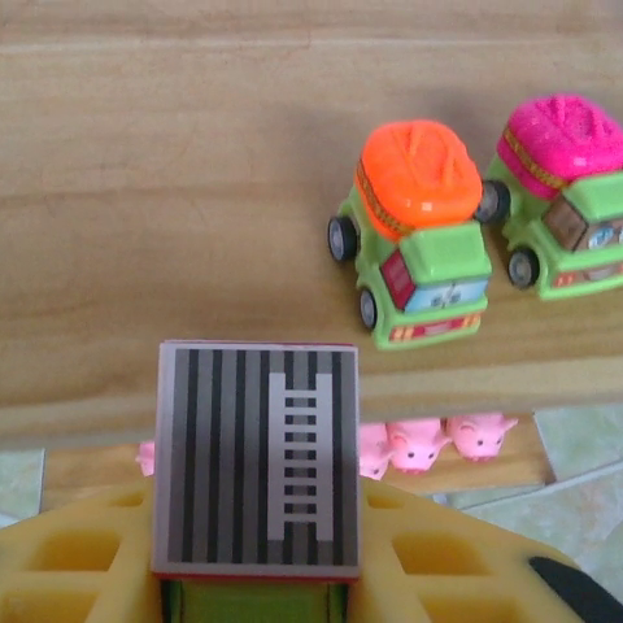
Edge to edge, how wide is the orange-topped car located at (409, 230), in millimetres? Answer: 41
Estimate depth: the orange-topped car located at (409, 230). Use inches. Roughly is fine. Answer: 5
